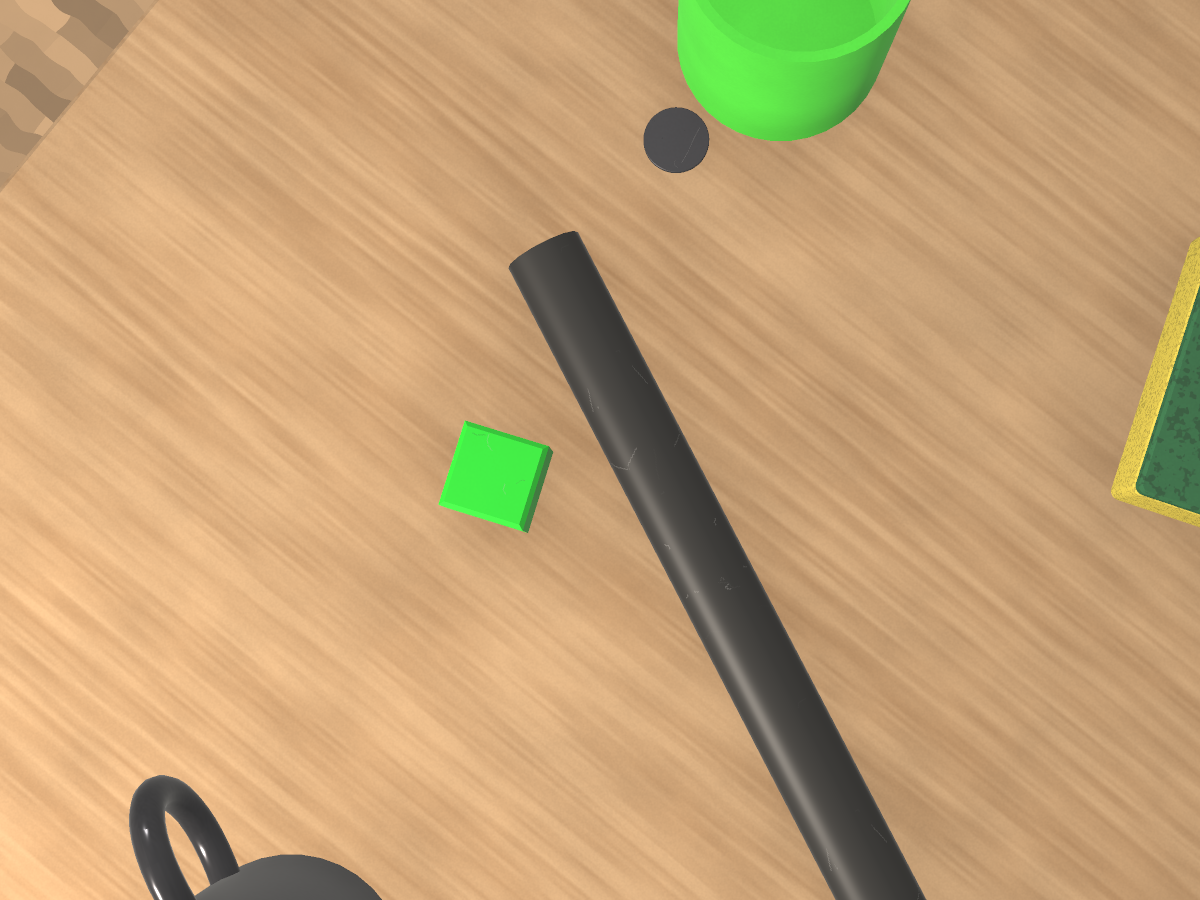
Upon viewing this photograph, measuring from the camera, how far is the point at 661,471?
0.57 metres

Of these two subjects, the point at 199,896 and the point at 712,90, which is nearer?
the point at 199,896

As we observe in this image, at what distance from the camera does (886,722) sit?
0.59m

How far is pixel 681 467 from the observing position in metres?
0.57

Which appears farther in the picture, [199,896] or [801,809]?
[801,809]

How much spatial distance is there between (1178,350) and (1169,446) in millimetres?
31

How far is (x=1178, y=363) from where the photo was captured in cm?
55.8

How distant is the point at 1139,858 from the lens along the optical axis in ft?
1.91

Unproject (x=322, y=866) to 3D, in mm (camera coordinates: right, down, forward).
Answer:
(-87, 131, 579)

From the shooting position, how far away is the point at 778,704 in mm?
565

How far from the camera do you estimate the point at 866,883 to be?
1.837 ft

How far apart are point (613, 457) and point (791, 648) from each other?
0.266 ft

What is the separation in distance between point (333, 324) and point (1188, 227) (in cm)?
27.9

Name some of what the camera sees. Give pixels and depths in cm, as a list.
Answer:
- coin [676, 140]: 60.2 cm

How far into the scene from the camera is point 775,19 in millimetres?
602

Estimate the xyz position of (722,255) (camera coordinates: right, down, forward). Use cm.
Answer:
(4.0, -6.3, 60.1)

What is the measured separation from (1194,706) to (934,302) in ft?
0.50

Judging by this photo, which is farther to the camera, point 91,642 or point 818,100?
point 91,642
